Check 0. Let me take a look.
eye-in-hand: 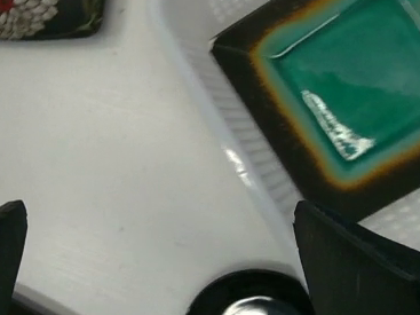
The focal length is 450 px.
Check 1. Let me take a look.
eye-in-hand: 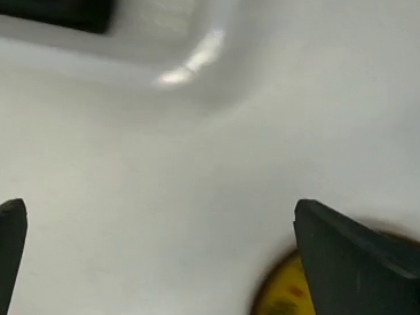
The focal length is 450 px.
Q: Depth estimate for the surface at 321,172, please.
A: From the lens, the surface at 321,172 is about 12.0 in away.
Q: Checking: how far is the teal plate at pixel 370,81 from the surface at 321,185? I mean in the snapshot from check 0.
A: The segment joining the teal plate at pixel 370,81 and the surface at 321,185 has a length of 4.0 in.
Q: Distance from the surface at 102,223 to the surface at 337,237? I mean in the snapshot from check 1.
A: A string stretched from the surface at 337,237 to the surface at 102,223 would measure 9.4 in.
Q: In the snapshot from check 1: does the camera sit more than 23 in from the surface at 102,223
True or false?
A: false
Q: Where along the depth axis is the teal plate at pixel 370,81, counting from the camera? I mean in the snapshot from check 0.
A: The depth of the teal plate at pixel 370,81 is 16.1 in.
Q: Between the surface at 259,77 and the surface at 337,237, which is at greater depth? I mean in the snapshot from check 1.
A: Looking at the surface at 259,77 and the surface at 337,237, the one further back is the surface at 259,77.
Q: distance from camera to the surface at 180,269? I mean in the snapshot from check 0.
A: The surface at 180,269 appears at a camera distance of 17.5 in.
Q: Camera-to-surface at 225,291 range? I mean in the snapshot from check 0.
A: The distance from the camera to the surface at 225,291 is 16.9 in.
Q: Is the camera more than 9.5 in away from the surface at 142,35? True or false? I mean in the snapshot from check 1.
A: true
